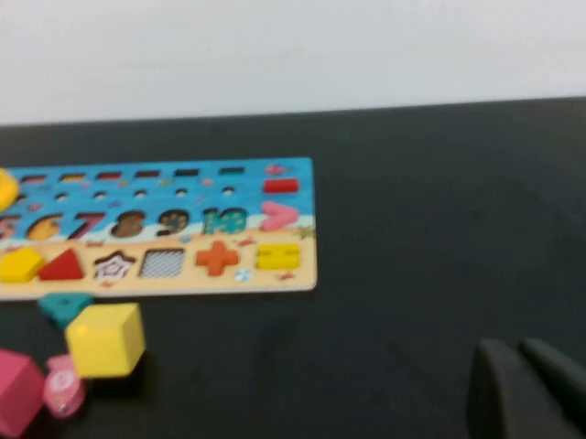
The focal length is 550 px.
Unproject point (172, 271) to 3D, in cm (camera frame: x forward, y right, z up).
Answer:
(26.0, -5.3, -2.1)

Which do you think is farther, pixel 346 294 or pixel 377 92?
pixel 377 92

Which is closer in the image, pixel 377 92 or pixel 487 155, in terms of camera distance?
pixel 487 155

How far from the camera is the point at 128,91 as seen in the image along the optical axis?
0.378 m

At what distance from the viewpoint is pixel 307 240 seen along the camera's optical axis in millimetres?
271

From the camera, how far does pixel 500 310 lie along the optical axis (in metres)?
0.232

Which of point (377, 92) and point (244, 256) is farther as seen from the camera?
point (377, 92)

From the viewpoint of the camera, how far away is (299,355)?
219mm

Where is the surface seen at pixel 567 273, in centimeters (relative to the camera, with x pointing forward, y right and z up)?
(24.7, 12.4, -2.1)

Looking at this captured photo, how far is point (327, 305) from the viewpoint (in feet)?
0.783

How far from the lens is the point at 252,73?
0.373 metres

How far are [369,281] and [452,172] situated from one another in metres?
0.101

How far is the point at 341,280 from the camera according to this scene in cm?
25.0

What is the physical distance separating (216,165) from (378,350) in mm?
159

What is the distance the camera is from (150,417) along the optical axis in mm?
201

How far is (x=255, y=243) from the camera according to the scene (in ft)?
0.891

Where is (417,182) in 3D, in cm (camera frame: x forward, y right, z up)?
(30.7, 7.3, 2.4)

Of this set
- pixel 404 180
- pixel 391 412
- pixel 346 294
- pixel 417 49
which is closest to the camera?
pixel 391 412

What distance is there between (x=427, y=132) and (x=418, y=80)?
5.5 cm

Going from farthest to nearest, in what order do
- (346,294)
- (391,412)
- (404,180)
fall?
(404,180) > (346,294) > (391,412)

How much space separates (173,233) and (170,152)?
84mm

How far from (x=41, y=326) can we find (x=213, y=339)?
76mm

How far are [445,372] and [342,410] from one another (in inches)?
1.67
